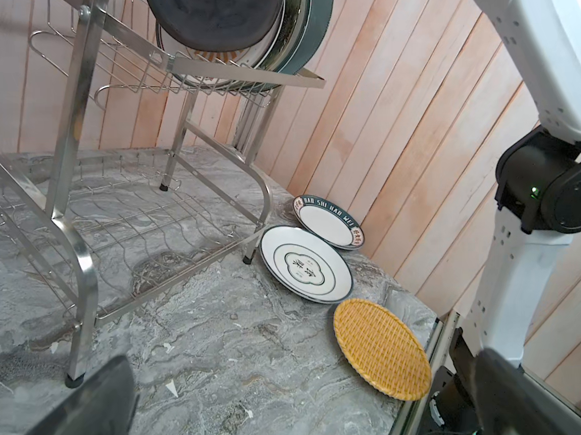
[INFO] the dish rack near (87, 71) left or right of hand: left
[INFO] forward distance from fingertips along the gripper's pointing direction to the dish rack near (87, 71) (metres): 0.217
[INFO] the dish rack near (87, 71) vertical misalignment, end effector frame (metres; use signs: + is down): -0.035
